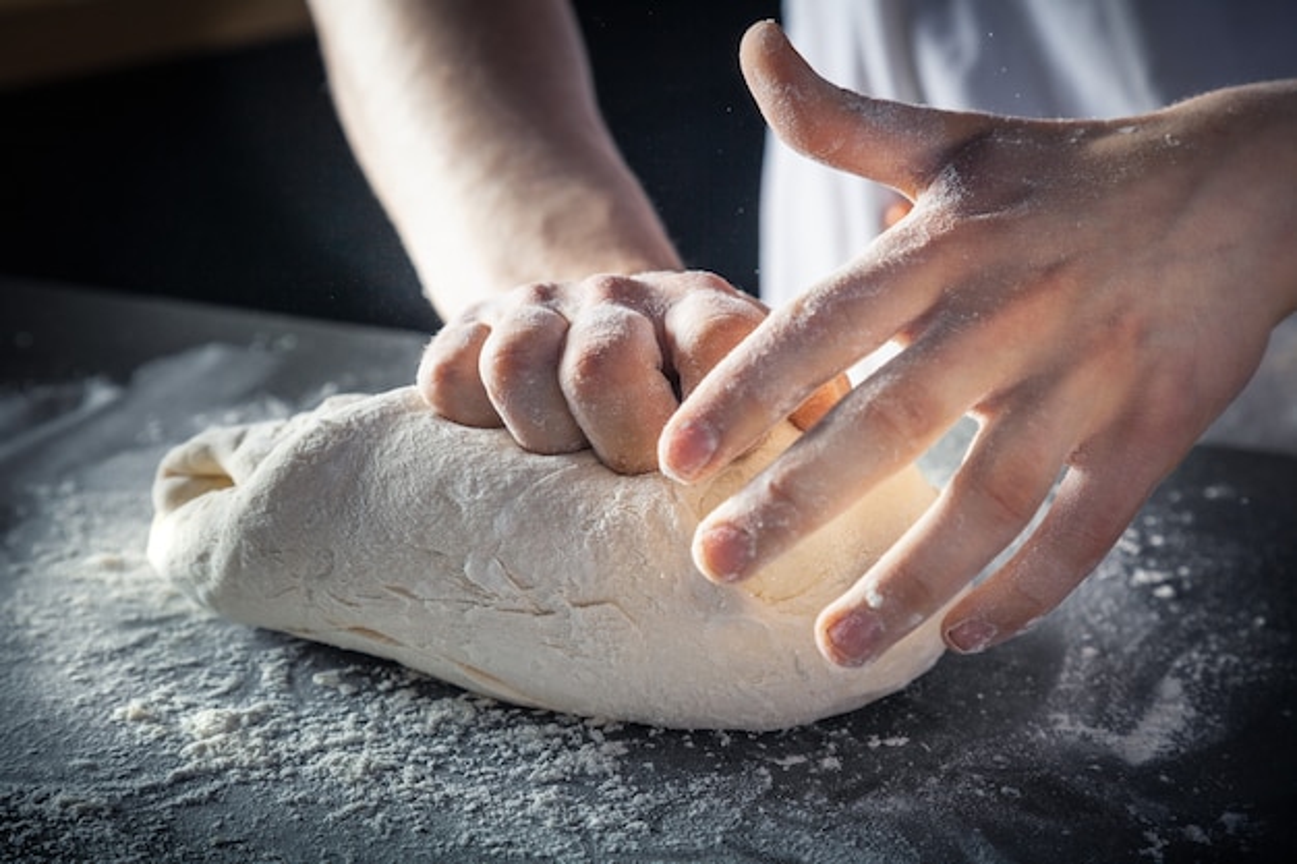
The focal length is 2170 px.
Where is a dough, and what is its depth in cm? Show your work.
Position in the image: (516, 568)
Edges: (156, 494), (939, 649)
Apparent size = √((939 - 156)² + (649 - 494)²) = 798 px
Physical size ≈ 20.5 cm
Distance from the camera = focal length · physical size / apparent size = 2170 · 20.5 / 798 = 55.7 cm
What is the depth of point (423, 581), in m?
0.563
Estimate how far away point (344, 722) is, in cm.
55.1
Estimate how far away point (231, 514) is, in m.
0.586
